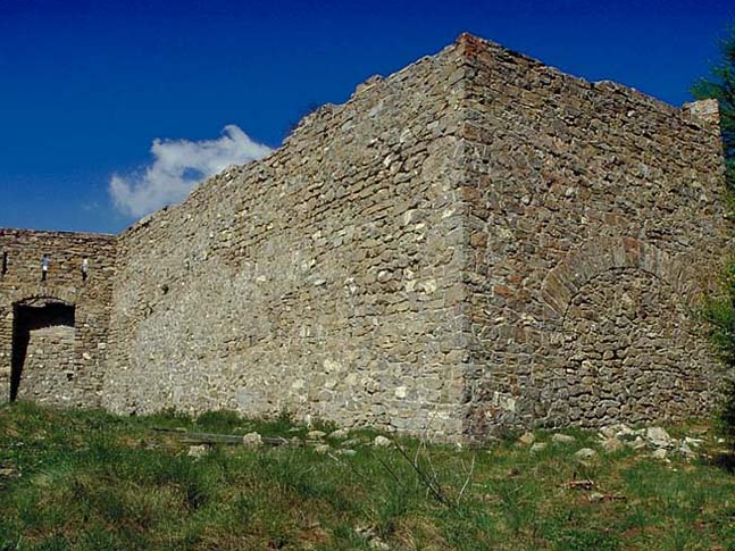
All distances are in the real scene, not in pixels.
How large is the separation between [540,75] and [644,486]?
5649 mm

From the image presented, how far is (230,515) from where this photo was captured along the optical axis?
17.5 feet

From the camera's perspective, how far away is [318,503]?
18.9 feet

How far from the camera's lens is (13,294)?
19.7 meters

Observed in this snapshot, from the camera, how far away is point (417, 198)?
381 inches

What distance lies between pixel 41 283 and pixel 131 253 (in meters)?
2.75

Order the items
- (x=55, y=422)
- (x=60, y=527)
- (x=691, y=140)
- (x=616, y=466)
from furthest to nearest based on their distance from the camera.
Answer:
1. (x=691, y=140)
2. (x=55, y=422)
3. (x=616, y=466)
4. (x=60, y=527)

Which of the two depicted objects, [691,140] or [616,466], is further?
[691,140]

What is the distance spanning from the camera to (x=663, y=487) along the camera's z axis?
6.65m

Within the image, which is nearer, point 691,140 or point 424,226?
point 424,226

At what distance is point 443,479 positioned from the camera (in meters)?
6.71

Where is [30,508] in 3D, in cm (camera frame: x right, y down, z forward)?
(-228, 157, 530)

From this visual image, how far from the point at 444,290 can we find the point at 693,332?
4368mm

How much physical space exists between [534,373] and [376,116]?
4.12 meters

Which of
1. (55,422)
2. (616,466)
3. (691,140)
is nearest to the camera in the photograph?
(616,466)

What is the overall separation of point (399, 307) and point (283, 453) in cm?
275

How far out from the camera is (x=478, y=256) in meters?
8.98

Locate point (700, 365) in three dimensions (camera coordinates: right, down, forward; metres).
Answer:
(4.77, 1.29, 11.09)

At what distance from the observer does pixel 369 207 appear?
1051 cm

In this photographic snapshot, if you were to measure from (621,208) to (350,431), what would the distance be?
15.6 ft

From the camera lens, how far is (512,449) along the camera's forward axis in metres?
8.32

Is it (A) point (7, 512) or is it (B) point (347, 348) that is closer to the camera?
(A) point (7, 512)

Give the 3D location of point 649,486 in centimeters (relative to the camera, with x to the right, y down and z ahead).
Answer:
(244, 183, 669)
